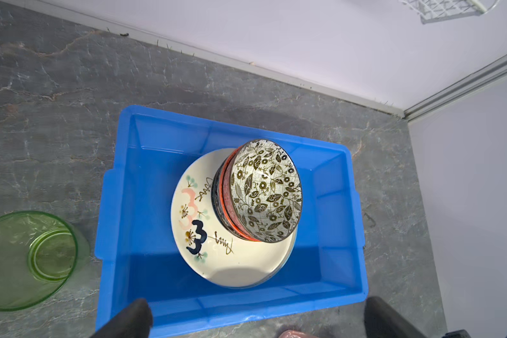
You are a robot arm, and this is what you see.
[request] Select the object closer to the gripper's fingertips: the blue plastic bin at (162, 139) or the smaller patterned bowl at (260, 184).
[reply] the smaller patterned bowl
[request] Tell me the name of whichever is farther from the gripper's fingertips, the green cup or the painted cream plate at (234, 261).
[reply] the green cup
